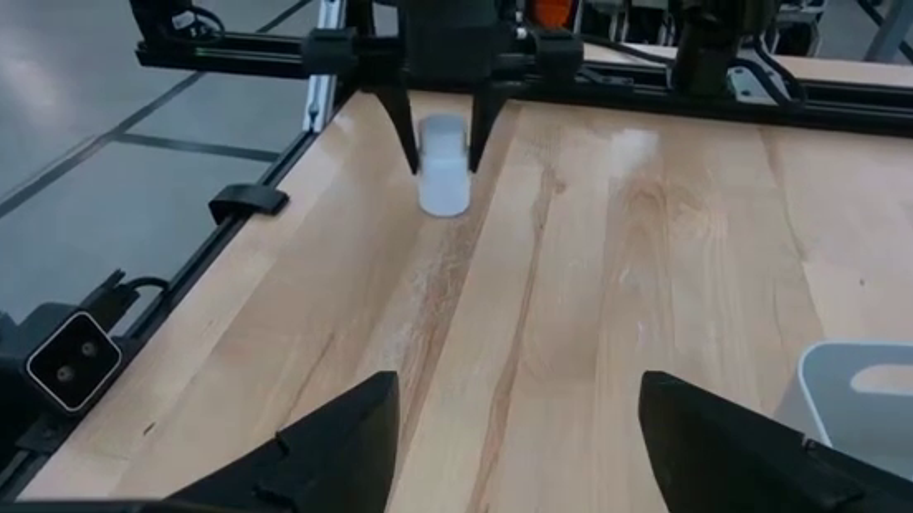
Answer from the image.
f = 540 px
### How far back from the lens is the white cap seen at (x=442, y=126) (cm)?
About 37.4 cm.

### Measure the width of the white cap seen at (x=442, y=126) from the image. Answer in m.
roughly 0.034 m

